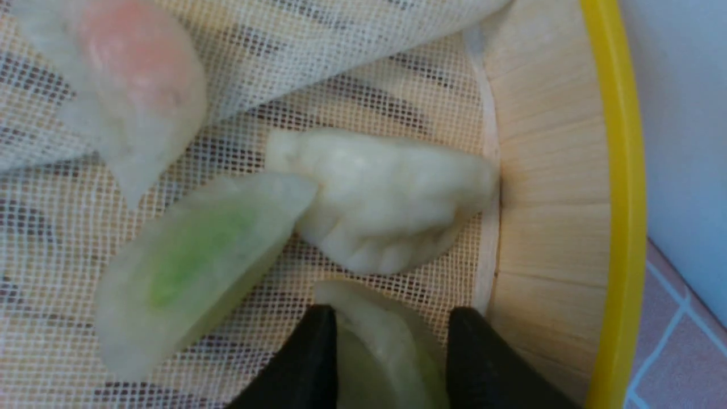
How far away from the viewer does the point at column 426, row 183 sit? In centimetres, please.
11.0 centimetres
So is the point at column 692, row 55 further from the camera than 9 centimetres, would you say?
yes
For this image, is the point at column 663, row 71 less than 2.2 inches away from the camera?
no
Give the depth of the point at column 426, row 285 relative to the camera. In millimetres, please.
130 millimetres
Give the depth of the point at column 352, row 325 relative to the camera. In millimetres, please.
110 millimetres
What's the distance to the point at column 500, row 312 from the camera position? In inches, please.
5.2 inches
